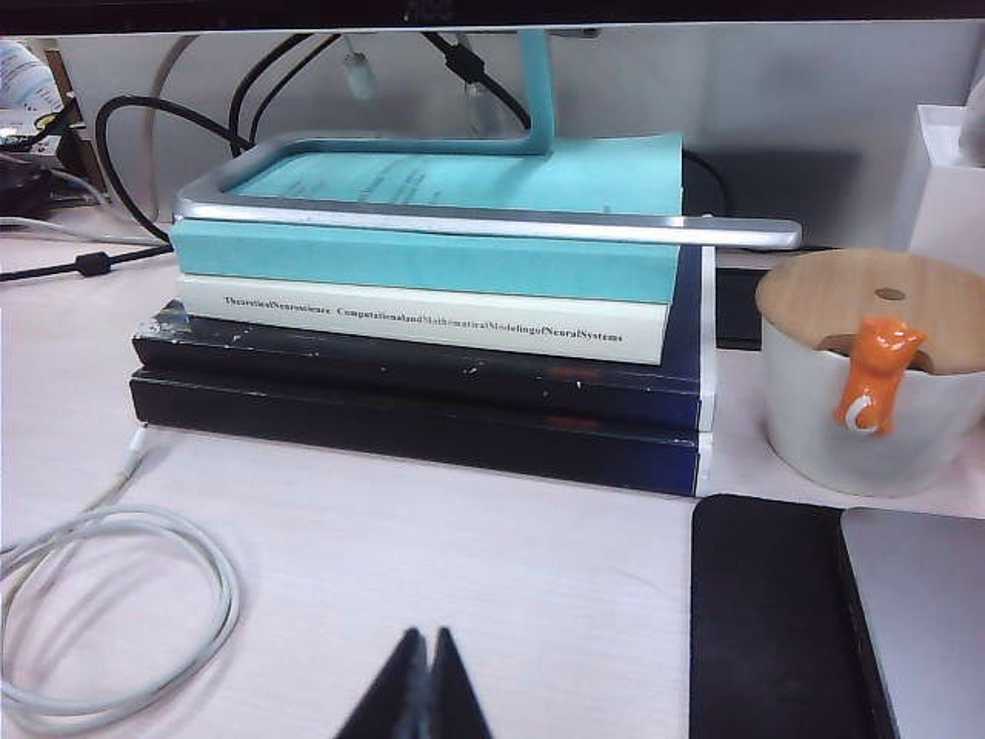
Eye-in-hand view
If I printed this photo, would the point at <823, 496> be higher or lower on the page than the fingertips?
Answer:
In the photo, the point at <823, 496> appears higher than the fingertips.
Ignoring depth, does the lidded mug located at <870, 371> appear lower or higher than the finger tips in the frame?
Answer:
In the frame, the lidded mug located at <870, 371> appears higher than the finger tips.
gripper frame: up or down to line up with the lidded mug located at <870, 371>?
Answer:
You'd move down.
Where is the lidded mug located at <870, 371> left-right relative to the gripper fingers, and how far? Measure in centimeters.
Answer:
Roughly 14.3 centimeters to the right.
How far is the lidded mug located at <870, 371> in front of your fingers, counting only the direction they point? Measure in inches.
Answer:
6.4 inches ahead.
